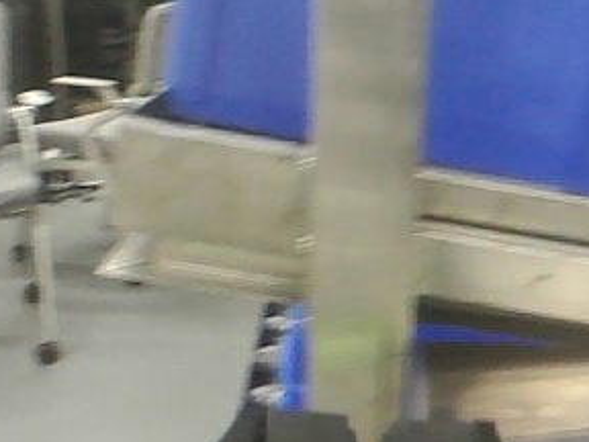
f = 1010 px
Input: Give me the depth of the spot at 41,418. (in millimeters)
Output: 2288 mm from the camera.
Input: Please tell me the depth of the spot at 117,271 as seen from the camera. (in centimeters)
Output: The camera is 68.8 cm from the spot at 117,271.
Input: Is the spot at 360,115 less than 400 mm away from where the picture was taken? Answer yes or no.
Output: no
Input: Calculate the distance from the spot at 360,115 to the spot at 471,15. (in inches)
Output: Approximately 7.4 in.
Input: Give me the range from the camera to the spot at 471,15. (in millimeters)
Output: 716 mm or so.
